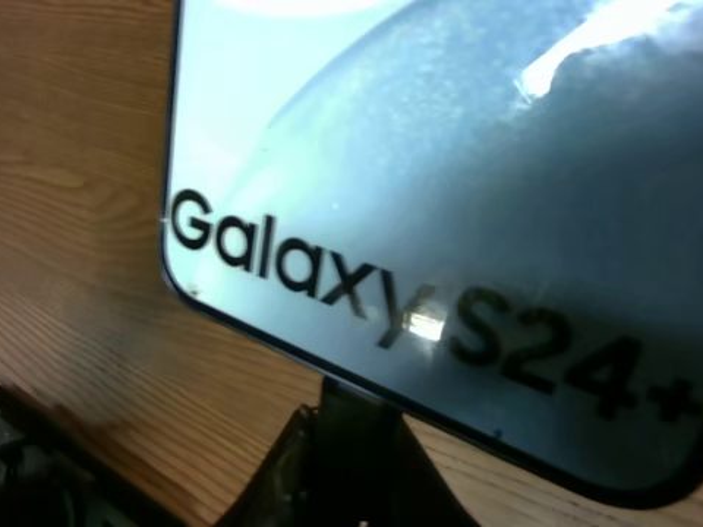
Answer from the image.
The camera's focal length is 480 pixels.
Q: Give the depth of the point at [90, 259] relative to the camera.
A: 39 cm
Q: Distance of the point at [617, 294] from the lens?
A: 5 cm
Q: Estimate how far from the lens the point at [504, 145] is.
A: 5 cm
Q: Work out how far the point at [144, 327] is from the point at [268, 404].
A: 12 cm
Q: how far is it the point at [90, 259] to the point at [504, 145]
A: 41 cm
Q: What's the depth to the point at [268, 404]?
A: 30 cm
Q: Are the camera and the point at [262, 371] separated by more than 20 cm?
A: yes
Q: What's the camera depth reading for the point at [144, 327]?
A: 36 cm
